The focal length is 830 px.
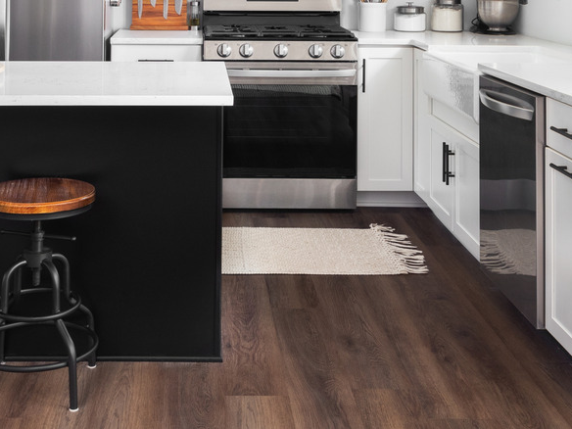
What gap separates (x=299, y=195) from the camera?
4617 mm

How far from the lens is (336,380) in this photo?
249cm

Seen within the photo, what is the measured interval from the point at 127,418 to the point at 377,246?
1.98 m

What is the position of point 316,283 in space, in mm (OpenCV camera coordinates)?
(126, 282, 3417)

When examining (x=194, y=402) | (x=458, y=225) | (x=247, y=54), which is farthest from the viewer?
(x=247, y=54)

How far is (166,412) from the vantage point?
226cm

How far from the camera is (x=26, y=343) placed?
2.62 metres

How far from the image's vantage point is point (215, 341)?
265cm

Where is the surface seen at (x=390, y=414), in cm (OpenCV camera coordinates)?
(28, 54, 227)

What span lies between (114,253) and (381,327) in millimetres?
976

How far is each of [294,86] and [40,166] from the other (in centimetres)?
215

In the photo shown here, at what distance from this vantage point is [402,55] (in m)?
4.54

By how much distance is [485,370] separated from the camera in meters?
2.57

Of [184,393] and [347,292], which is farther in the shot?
[347,292]

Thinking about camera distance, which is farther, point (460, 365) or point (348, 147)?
point (348, 147)

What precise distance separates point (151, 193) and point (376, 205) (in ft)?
8.09

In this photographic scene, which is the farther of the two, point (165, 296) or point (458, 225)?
point (458, 225)

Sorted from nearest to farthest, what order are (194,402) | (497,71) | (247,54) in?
1. (194,402)
2. (497,71)
3. (247,54)

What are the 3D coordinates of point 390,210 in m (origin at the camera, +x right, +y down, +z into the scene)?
(0.59, -0.03, 4.76)

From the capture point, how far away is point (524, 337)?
9.30ft

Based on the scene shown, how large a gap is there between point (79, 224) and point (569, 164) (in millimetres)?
1456

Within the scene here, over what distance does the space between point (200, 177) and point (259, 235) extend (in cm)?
162

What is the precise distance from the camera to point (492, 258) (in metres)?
3.04
